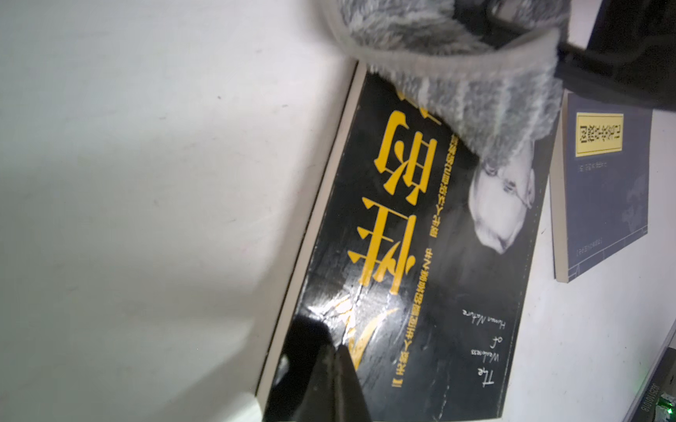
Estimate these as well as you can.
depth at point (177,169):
3 inches.
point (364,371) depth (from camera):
4 inches.
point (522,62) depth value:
3 inches.
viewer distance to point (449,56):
4 inches.
